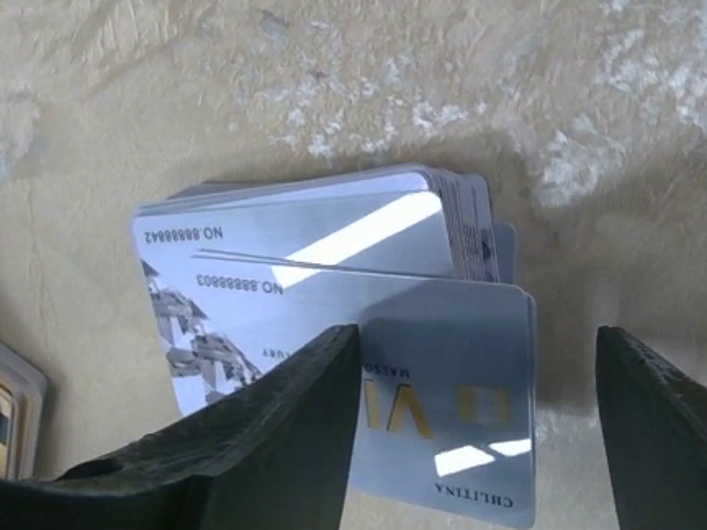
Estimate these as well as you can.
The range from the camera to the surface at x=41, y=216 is 244 millimetres.
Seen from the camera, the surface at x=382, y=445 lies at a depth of 160 millimetres.
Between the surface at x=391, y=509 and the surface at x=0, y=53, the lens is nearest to the surface at x=391, y=509.
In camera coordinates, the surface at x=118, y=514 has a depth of 49 millimetres.
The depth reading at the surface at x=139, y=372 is 240 millimetres.
